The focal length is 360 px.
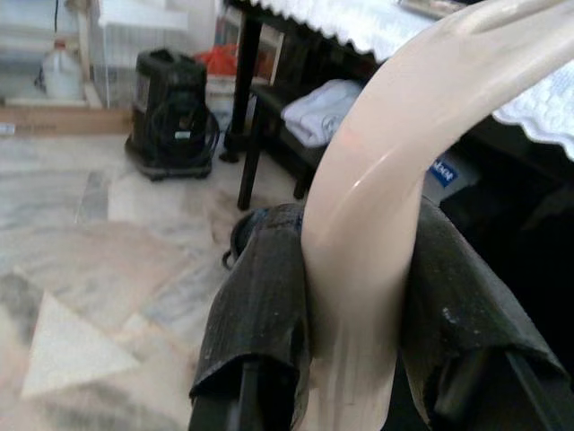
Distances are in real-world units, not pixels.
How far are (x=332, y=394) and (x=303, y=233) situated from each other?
40mm

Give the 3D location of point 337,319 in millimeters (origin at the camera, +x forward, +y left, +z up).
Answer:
(69, -10, -21)

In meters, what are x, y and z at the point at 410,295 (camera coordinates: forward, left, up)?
(0.065, -0.022, -0.016)

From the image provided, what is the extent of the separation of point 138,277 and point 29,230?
0.348 metres

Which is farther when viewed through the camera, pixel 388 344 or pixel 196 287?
pixel 196 287

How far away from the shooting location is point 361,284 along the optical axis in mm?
64

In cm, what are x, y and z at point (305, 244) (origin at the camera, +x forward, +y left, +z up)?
(6.5, -0.3, -0.6)

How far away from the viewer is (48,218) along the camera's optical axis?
1057 mm

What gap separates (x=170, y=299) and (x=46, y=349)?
278mm

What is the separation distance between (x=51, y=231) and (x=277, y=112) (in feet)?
2.353

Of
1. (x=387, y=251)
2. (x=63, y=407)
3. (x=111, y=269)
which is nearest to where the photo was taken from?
(x=387, y=251)

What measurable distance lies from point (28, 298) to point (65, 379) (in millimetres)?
234

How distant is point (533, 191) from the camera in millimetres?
768

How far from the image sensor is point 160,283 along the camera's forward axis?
0.966 metres

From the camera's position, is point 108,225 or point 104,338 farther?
point 108,225

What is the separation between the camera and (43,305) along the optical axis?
85.0cm

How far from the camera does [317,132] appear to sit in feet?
2.743

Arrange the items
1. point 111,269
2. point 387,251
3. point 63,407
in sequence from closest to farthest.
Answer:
point 387,251
point 63,407
point 111,269

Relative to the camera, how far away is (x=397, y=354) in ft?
0.257

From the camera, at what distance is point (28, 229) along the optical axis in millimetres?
1009

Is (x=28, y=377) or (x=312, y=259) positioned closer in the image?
(x=312, y=259)

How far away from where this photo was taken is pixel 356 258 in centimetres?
6.1
